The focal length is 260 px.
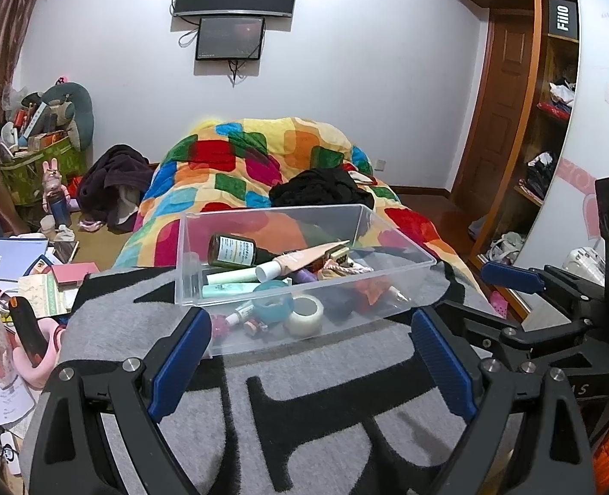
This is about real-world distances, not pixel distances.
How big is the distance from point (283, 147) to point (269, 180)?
0.148m

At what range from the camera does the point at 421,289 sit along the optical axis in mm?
334

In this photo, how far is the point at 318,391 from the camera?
0.199 m

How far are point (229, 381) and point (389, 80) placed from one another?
2070 millimetres

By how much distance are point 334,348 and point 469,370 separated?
0.189m

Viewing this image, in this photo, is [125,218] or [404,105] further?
[404,105]

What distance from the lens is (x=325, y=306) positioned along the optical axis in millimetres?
229

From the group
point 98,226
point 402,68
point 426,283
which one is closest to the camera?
point 426,283

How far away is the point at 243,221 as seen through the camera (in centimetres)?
32.4

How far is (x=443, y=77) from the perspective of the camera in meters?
1.642

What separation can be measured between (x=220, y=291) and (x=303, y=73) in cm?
167.9

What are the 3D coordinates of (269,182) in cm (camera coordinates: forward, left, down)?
(84.8, 11.5, -21.2)

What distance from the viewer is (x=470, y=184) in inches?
80.35

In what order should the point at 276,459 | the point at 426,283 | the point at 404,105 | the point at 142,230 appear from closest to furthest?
the point at 276,459, the point at 426,283, the point at 142,230, the point at 404,105

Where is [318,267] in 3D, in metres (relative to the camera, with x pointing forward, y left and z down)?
(0.341, -0.019, 0.026)

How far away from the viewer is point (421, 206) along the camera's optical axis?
6.999ft

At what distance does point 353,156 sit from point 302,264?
85.4 centimetres

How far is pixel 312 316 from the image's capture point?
9.06 inches

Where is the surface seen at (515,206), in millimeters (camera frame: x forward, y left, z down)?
(1223, -1291, -241)

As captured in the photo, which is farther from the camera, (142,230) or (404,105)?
(404,105)

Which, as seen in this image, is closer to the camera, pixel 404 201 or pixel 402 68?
pixel 402 68

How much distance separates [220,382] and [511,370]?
0.206 m

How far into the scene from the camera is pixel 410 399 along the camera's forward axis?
19.1cm
